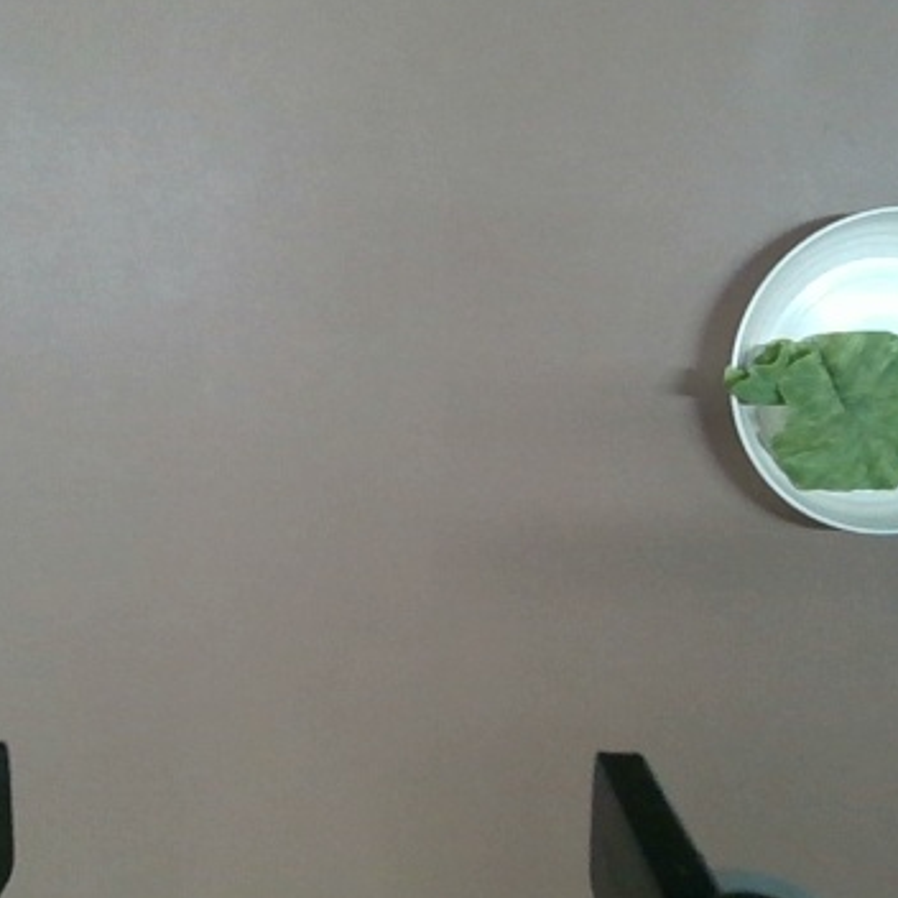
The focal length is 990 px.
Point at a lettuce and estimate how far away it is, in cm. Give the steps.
Position in the image: (853, 391)
Edges: (830, 335), (830, 488)
Apparent span = 488 - 335 = 153 px
Physical span: about 9.5 cm
Distance from the camera = focal length * physical span / apparent span = 990 * 9.5 / 153 = 61.5 cm
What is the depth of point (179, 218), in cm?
61.1
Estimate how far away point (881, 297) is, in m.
0.602
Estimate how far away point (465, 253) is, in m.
0.611
